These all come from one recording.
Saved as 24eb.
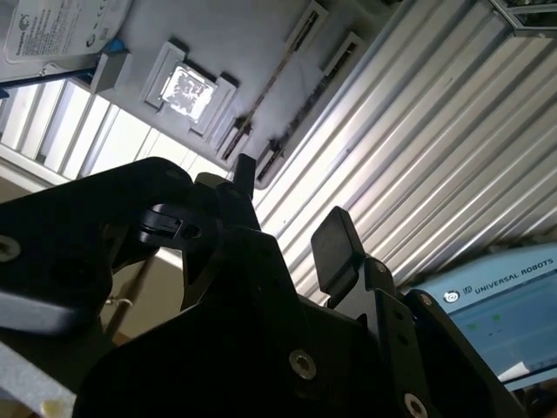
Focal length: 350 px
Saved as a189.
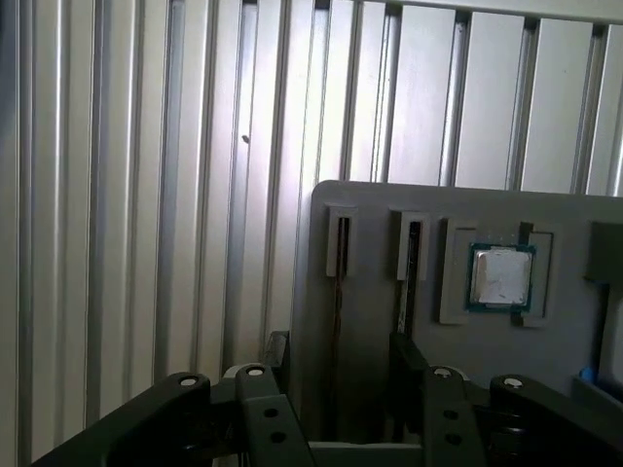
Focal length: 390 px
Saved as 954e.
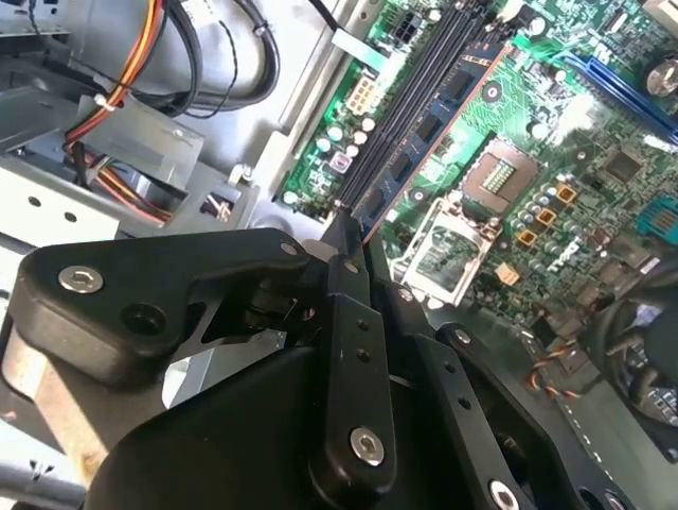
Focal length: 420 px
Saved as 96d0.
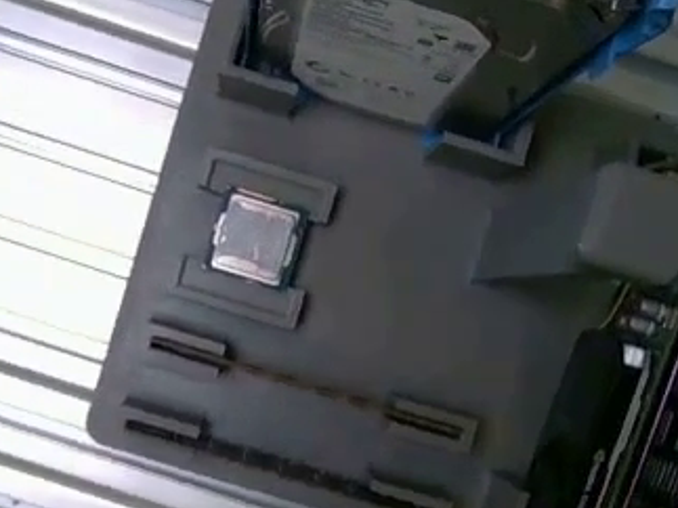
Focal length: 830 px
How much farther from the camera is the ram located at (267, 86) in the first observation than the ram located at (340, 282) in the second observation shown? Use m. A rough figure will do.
0.08 m.
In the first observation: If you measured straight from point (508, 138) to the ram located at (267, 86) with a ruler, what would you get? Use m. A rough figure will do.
~0.23 m.
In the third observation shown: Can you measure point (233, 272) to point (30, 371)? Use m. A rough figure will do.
~0.04 m.
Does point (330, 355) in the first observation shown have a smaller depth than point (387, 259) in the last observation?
Yes.
